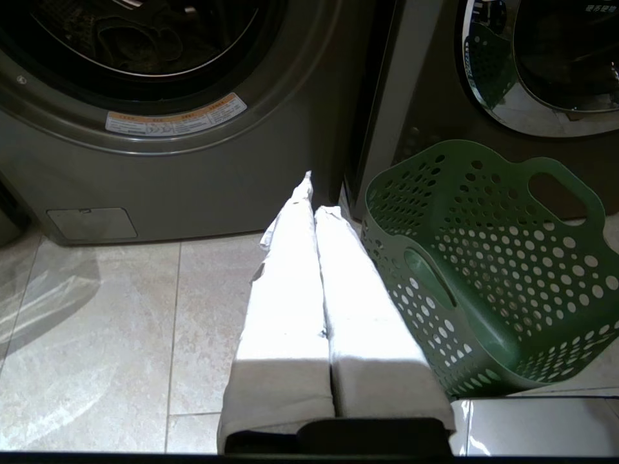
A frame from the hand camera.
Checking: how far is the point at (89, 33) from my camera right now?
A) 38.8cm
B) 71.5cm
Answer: B
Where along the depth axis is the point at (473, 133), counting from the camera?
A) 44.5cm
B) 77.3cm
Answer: B
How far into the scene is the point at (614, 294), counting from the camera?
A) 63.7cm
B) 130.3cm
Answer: A
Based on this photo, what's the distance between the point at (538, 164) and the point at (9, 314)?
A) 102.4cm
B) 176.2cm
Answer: A
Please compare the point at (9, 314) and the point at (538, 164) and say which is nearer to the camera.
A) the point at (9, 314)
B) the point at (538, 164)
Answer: B
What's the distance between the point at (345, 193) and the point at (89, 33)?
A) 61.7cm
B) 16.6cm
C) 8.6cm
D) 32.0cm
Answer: A
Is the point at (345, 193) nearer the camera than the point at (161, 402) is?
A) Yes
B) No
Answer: B
